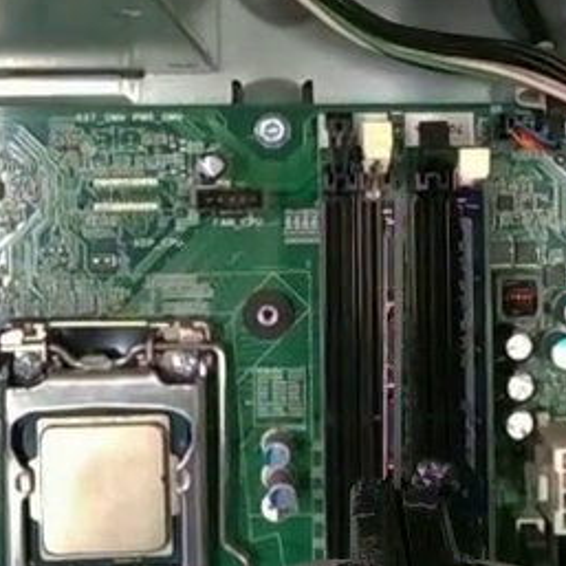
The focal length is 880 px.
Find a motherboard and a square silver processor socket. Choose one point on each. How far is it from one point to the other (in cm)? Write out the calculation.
Motherboard: pixel (3, 373), depth ~ 20.0 cm
Square silver processor socket: pixel (100, 503), depth ~ 19.9 cm
Difference in the image plane ~ 3.7 cm
Depth difference = 20.0 - 19.9 = 0.1 cm
Straight-line distance = sqrt(difference in the image plane**2 + depth difference**2) = sqrt(3.7**2 + 0.1**2) = 3.7 cm
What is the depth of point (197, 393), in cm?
20.2
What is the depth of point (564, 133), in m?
0.209
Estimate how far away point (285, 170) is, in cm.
20.7
